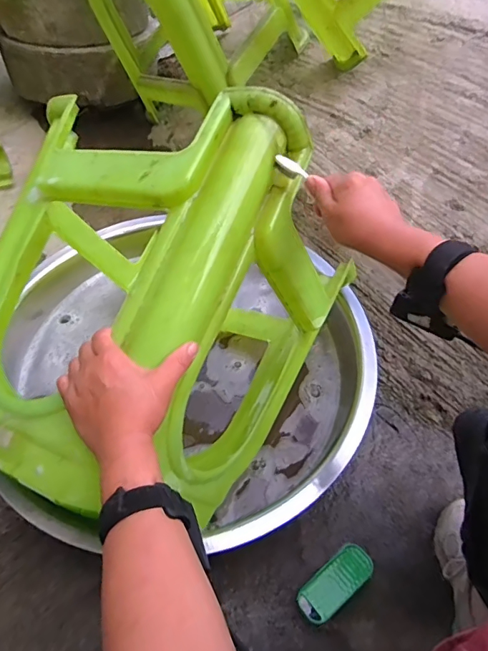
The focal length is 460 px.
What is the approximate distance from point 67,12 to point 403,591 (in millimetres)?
1501

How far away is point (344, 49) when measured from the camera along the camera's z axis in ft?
3.760

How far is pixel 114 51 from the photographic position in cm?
127.8

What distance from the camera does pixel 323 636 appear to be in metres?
0.636

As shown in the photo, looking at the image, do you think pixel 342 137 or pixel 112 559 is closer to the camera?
pixel 112 559

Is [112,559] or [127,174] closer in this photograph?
[112,559]

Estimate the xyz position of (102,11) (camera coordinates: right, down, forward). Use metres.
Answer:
(-0.354, -0.786, 1.150)

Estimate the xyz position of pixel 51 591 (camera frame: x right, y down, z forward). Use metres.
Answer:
(-0.283, 0.393, 0.678)

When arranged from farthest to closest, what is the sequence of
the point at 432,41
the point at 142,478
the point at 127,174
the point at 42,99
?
the point at 42,99 > the point at 432,41 > the point at 127,174 > the point at 142,478

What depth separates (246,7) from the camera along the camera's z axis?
1470 millimetres

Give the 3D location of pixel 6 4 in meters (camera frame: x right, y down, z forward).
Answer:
(-0.621, -0.840, 1.203)

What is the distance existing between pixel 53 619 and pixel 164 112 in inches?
51.94

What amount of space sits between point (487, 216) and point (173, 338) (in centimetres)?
80.2

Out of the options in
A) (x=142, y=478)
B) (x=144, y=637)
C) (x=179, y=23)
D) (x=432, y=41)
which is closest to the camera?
(x=144, y=637)

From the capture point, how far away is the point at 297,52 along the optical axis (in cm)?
131.1

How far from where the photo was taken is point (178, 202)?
499mm

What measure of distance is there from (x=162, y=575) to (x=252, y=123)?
0.446 meters

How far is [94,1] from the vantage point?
1.134m

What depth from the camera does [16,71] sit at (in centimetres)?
136.0

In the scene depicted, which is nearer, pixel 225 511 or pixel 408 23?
pixel 225 511

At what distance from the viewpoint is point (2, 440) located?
1.611 ft

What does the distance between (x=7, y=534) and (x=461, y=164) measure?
1122 millimetres

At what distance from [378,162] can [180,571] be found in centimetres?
99.9
